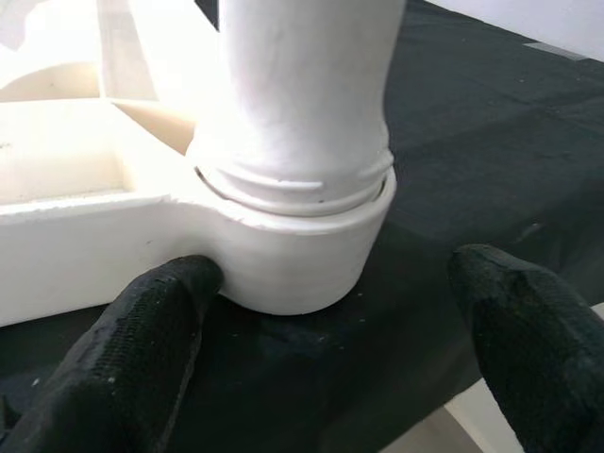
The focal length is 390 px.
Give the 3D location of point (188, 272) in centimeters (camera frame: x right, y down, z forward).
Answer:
(-2.5, 1.1, 8.2)

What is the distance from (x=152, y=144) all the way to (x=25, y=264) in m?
0.04

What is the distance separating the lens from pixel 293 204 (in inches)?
3.29

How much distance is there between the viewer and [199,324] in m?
0.09

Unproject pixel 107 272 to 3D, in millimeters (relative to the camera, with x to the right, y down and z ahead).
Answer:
(-48, 12, 92)

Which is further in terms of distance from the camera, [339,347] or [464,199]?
[464,199]

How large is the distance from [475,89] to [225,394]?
0.995 feet

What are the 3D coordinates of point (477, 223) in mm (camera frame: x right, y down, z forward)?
(71, 1, 160)

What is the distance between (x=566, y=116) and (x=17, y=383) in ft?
1.12

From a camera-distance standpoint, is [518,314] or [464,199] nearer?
[518,314]

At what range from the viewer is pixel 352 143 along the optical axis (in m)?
0.08

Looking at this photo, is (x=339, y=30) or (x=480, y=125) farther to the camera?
(x=480, y=125)

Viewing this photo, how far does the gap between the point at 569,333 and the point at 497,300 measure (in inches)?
0.63

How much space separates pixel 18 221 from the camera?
0.07 meters

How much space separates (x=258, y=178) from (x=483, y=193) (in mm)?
136

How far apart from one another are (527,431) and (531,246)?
11.9cm

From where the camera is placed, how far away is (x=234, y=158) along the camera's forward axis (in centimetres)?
8.3

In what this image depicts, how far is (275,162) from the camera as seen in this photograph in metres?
0.08

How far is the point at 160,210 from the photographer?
85 millimetres

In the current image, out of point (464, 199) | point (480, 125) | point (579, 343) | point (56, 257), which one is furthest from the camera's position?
point (480, 125)

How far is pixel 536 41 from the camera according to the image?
49.8 centimetres

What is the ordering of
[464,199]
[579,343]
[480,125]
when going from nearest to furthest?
[579,343] < [464,199] < [480,125]

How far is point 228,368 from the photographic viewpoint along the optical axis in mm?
98
